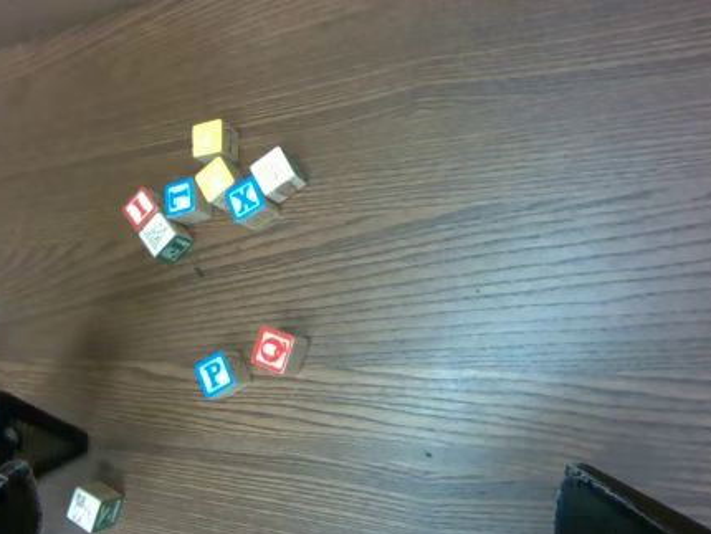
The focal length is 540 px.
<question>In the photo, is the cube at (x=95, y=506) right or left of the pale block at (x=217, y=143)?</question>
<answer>left</answer>
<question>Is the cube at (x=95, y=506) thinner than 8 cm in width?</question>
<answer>yes</answer>
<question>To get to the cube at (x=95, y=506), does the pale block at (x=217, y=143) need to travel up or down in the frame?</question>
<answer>down</answer>
